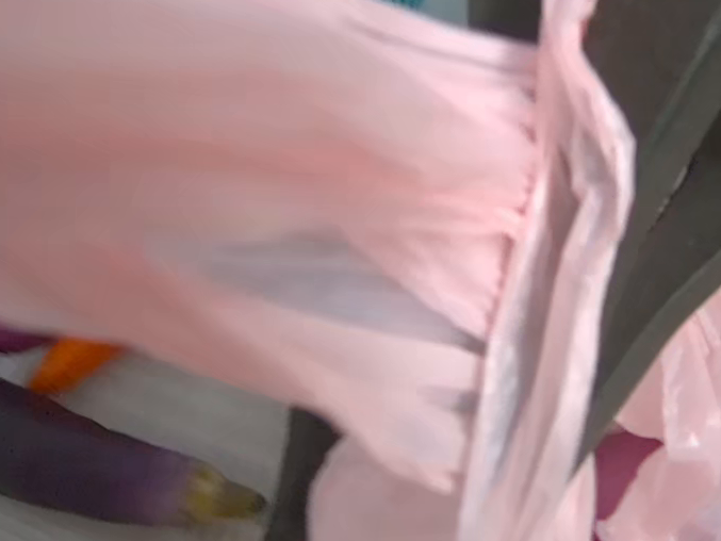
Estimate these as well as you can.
please estimate depth for the spot at x=536, y=208
Give it in inches. Return JSON.
=> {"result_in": 3.1}
Need depth of the spot at x=620, y=181 from the camera. Give it in inches. Return JSON.
=> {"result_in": 2.9}
Range to the spot at x=573, y=222? Give it in inches. Return JSON.
=> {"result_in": 3.1}
Which one's further back, the spot at x=37, y=356 or the spot at x=715, y=99? Return JSON.
=> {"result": "spot at x=37, y=356"}
how far away is the spot at x=112, y=456 from the camera in this shot
Give it in inches. Return JSON.
=> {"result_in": 15.6}
The spot at x=528, y=229 — depth? Give it in inches. Return JSON.
=> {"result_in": 3.2}
How far is the spot at x=536, y=208 from the spot at x=37, y=356? Give it in inches. Return JSON.
=> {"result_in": 17.1}
